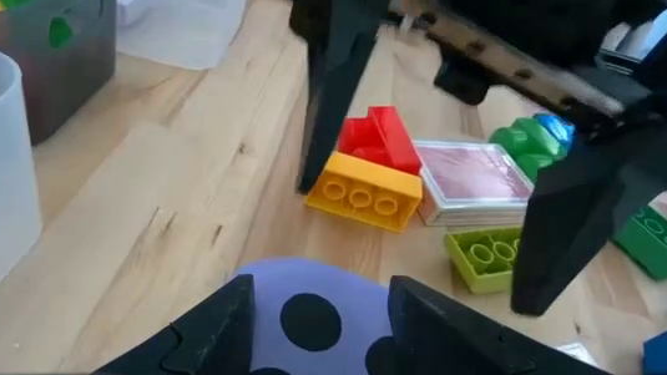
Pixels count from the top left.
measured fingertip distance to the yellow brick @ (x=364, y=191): 136 mm
